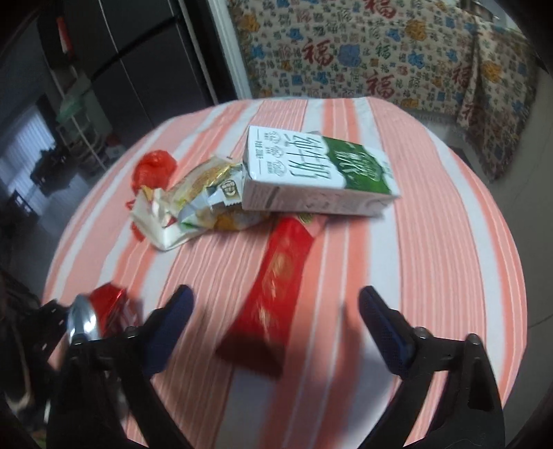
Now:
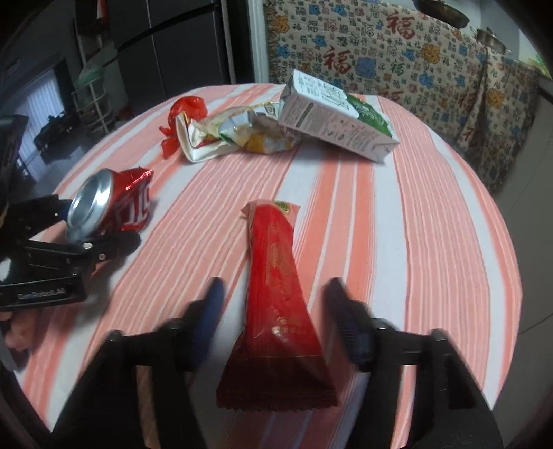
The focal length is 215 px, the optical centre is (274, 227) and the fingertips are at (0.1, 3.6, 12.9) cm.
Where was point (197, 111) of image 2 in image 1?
[162, 169]
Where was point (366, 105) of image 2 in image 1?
[354, 146]
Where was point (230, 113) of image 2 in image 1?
[193, 181]
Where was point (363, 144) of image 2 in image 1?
[354, 205]
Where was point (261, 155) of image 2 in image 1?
[236, 233]
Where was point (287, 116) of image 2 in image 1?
[250, 202]
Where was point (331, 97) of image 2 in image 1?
[304, 165]
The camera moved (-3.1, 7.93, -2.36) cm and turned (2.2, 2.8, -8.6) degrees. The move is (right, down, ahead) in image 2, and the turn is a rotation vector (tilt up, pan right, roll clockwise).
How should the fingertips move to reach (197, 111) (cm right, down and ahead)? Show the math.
Same point in image 1: (162, 169)
Lens distortion: too large to triangulate
Depth by eye: about 25.2 cm
Right of the camera: about -10.6 cm
Down from the camera: about -16.2 cm
From the fingertips = (right, down, depth) - fingertips = (-10.6, -16.2, 25.2) - (0.1, 3.6, 12.9) = (-10.7, -19.8, 12.3) cm
Is that point where the fingertips would close? no
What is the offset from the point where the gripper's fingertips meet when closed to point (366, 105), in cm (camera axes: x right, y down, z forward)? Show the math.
Same point in image 1: (354, 146)
Lens distortion: too large to triangulate
Depth by eye: about 17.7 cm
Right of the camera: about 9.4 cm
Down from the camera: about -12.5 cm
From the fingertips = (right, down, depth) - fingertips = (9.4, -12.5, 17.7) - (0.1, 3.6, 12.9) = (9.3, -16.1, 4.8) cm
Is that point where the fingertips would close? no
